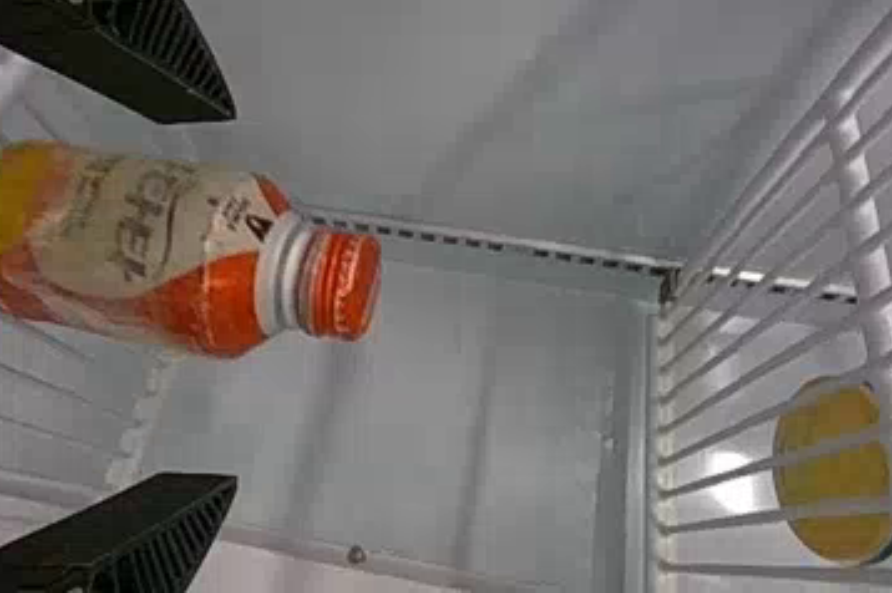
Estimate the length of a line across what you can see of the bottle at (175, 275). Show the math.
Real span ≈ 5.7 cm
Endpoints: (164, 343), (193, 165)
Apparent span = √((193 − 164)² + (343 − 165)²) = 180 px
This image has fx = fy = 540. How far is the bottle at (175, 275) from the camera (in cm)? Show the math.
Depth = focal length × real span ÷ apparent span = 540 × 5.7 ÷ 180 = 17.1 cm
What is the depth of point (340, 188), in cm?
31.1
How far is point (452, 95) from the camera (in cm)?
23.4
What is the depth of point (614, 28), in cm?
19.2
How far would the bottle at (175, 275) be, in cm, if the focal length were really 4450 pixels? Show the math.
Depth = focal length × real span ÷ apparent span = 4450 × 5.7 ÷ 180 = 140.9 cm
